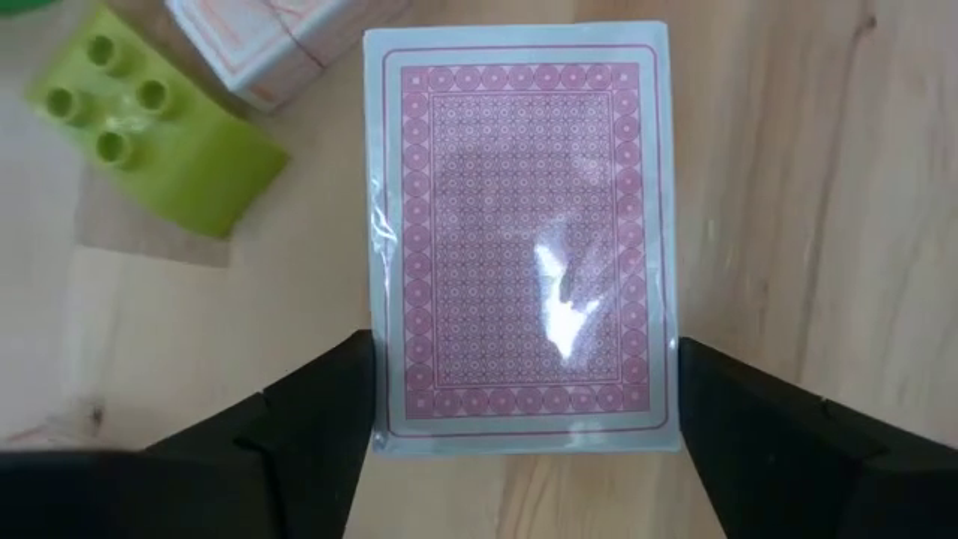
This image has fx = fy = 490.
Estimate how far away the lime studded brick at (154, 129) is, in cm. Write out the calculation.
Real span ≈ 3.1 cm
Opposite edges: (115, 179), (193, 82)
Span in the image = √((193 − 115)² + (179 − 82)²) = 124 px
Distance = focal length × real span / span in the image = 490 × 3.1 / 124 = 12.2 cm
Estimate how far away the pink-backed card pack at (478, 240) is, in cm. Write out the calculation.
Real span ≈ 6.3 cm
Opposite edges: (371, 243), (674, 235)
Span in the image = √((674 − 371)² + (243 − 235)²) = 303 px
Distance = focal length × real span / span in the image = 490 × 6.3 / 303 = 10.2 cm
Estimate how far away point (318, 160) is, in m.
0.14
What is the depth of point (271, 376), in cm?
14.0
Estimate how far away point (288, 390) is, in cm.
7.6
